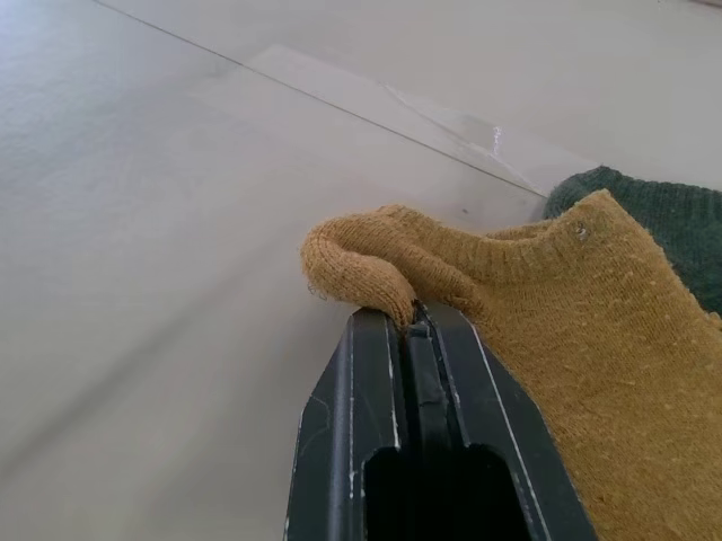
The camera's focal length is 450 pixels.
* **measured depth of pixel x=364, y=327 (cm):** 7.8
* **mustard sock pixel:** x=530, y=293
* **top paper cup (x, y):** not visible
